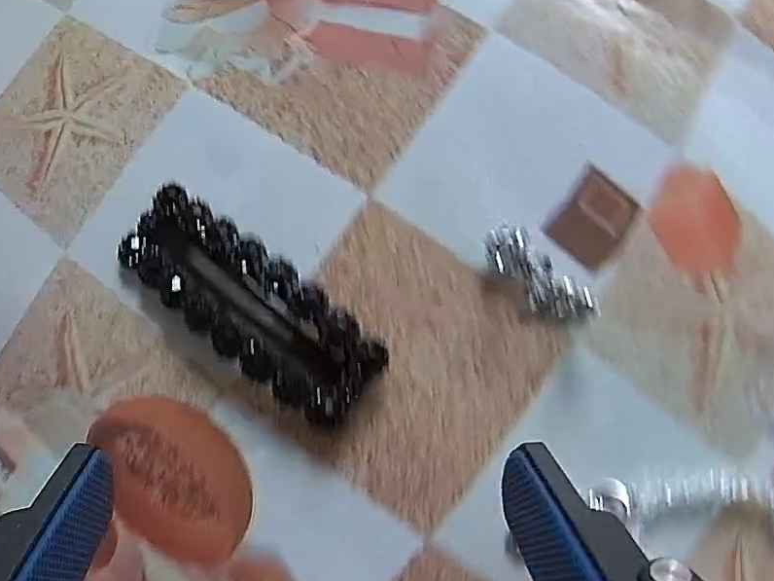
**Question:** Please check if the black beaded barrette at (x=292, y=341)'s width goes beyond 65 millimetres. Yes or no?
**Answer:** no

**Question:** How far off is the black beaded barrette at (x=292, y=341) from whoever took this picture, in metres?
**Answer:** I'd say 0.150 metres.

